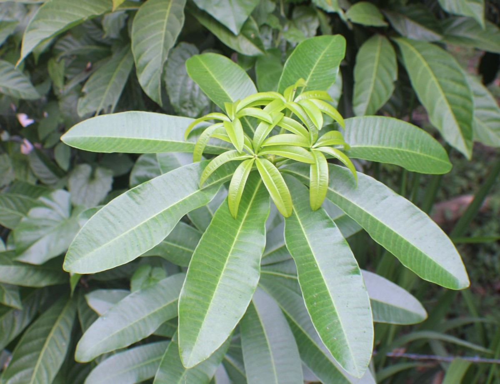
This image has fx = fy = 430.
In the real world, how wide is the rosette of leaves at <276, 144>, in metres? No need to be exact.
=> 0.12 m.
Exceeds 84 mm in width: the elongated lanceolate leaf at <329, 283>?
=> No.
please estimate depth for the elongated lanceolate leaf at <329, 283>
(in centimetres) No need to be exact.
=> 31 cm.
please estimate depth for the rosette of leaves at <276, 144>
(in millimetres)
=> 332 mm.
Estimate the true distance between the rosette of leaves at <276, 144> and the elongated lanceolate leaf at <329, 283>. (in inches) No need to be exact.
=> 4 in.
